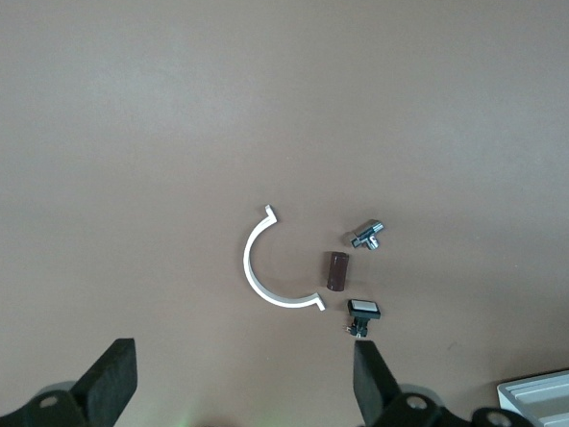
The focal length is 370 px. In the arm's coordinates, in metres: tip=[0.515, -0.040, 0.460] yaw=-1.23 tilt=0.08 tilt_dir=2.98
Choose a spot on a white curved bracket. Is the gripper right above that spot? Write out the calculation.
White curved bracket: pixel (270, 220)
Going straight down, the gripper lands at: (272, 215)
Offset right in the image ~ -0.003 m
Offset up in the image ~ -0.008 m
Image right, in the arm's axes = (cos(yaw), sin(yaw)) = (cos(-1.23), sin(-1.23)) = (0.334, -0.942)
Image up, in the arm's axes = (-sin(yaw), cos(yaw)) = (0.942, 0.334)
Move = offset right * image right + offset up * image up = -0.003 * (0.334, -0.942) + (-0.008) * (0.942, 0.334) = (-0.009, 0.000) m
Target = tip + move = (0.515, -0.040) + (-0.009, 0.000) = (0.506, -0.040) m
Length of the move = sqrt((-0.009)**2 + 0.000**2) = 0.009 m
Lined up (within 0.02 m)? 0.009 < 0.02, so yes
